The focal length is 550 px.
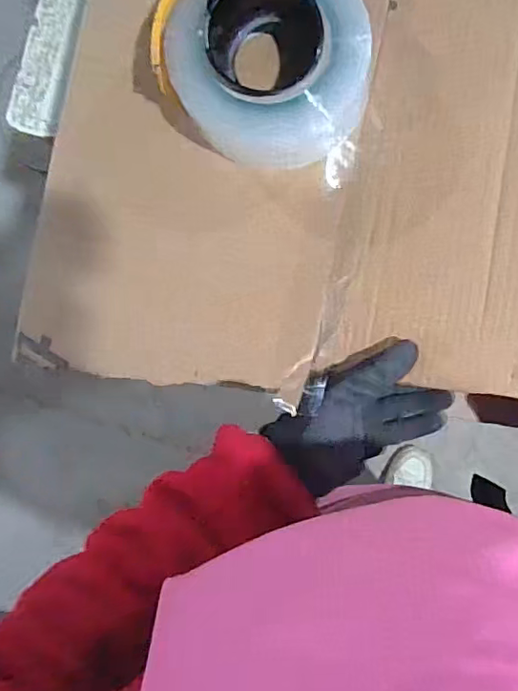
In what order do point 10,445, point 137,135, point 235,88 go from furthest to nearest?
point 10,445, point 137,135, point 235,88

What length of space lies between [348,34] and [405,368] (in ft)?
0.75

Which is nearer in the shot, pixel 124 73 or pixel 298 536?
pixel 298 536

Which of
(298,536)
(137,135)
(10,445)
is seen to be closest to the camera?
(298,536)

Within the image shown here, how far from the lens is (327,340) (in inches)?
14.91

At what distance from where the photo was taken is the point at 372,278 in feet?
1.25

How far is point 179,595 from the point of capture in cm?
23.6

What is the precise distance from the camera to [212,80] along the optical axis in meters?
0.39

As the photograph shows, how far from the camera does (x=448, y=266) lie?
0.37m

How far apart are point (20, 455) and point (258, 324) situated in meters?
1.18

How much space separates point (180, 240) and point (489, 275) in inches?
8.81

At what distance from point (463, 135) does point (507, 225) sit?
0.254 ft

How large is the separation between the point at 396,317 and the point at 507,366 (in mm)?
82

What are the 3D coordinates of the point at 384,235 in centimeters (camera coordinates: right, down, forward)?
(9.2, -7.9, 38.6)

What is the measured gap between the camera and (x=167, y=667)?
0.637 feet

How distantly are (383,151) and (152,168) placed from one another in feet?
0.57

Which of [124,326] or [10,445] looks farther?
[10,445]

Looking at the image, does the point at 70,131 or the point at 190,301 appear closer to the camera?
the point at 190,301

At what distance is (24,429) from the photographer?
1382 mm

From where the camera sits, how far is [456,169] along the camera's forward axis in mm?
386

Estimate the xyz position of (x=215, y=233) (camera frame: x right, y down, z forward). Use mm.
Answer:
(-29, -82, 414)

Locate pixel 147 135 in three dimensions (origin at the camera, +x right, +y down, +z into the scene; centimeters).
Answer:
(-8.1, -15.9, 43.5)

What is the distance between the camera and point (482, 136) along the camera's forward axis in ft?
1.27
